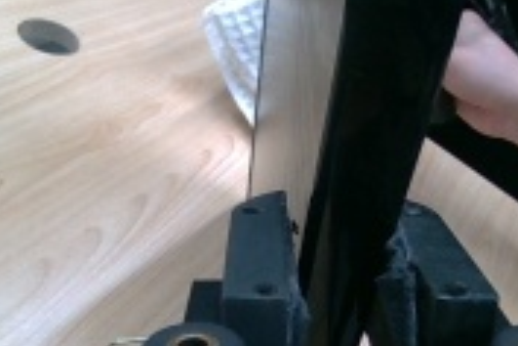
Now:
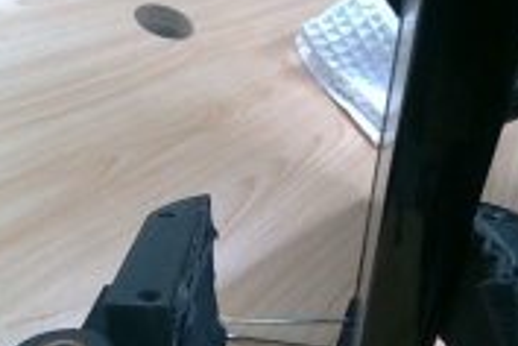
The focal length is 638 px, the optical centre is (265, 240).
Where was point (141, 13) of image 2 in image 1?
[25, 28]
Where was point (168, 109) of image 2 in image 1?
[55, 128]
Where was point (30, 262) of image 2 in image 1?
out of view
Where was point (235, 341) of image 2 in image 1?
out of view
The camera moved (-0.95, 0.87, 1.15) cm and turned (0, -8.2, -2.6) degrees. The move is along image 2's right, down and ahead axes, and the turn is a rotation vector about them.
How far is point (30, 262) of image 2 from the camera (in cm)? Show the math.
In image 1: out of view, so can't triangulate
Depth by eye ≈ 32.5 cm
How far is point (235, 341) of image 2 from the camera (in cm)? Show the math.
In image 1: out of view, so can't triangulate
Depth by eye ≈ 33.5 cm
